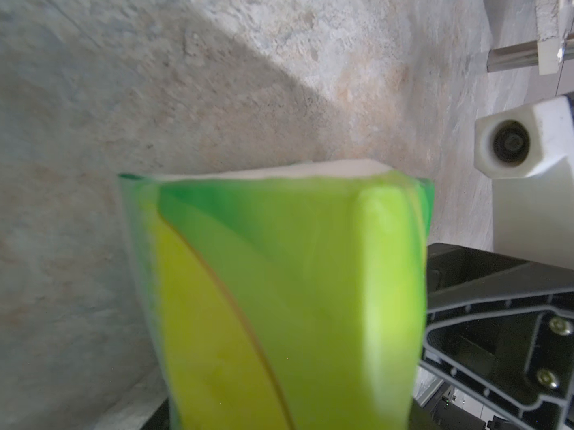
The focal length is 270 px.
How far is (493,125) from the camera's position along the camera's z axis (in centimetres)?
13.7

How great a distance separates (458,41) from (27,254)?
1.004 feet

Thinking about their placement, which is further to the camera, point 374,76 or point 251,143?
point 374,76

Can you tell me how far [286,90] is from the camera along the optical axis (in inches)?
4.57

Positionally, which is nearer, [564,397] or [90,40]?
[90,40]

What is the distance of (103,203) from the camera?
3.06 inches

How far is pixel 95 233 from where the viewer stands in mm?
77

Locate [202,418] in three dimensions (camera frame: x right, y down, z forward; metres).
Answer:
(-0.019, 0.042, 0.059)

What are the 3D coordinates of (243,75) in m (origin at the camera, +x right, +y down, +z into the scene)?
(-0.016, -0.048, 0.102)

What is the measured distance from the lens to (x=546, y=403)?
0.387 ft

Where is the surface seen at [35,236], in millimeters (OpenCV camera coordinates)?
(-62, 5, 69)

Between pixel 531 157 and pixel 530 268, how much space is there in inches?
1.91

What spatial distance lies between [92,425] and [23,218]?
0.06 m

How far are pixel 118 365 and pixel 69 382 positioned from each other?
1.2cm

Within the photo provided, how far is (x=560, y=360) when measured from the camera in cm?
11.3

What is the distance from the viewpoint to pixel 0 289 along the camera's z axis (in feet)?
0.22

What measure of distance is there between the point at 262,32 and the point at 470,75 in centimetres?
26.1

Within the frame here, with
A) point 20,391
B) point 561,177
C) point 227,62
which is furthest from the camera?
point 561,177

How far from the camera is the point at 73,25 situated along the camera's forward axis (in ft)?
0.23

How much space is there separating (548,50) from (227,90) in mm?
358

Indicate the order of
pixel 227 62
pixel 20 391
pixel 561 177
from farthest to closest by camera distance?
pixel 561 177, pixel 227 62, pixel 20 391

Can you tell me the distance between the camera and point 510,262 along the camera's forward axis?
13.3cm
